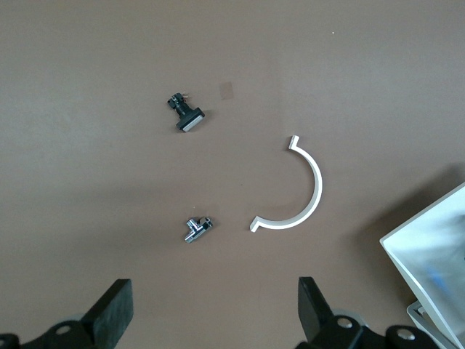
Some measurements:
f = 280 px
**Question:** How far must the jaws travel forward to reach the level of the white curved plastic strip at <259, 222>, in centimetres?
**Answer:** 35.7 cm from the fingertips.

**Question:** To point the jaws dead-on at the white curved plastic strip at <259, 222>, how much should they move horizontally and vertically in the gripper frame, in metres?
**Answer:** Move the gripper 0.055 m right and 0.052 m down.

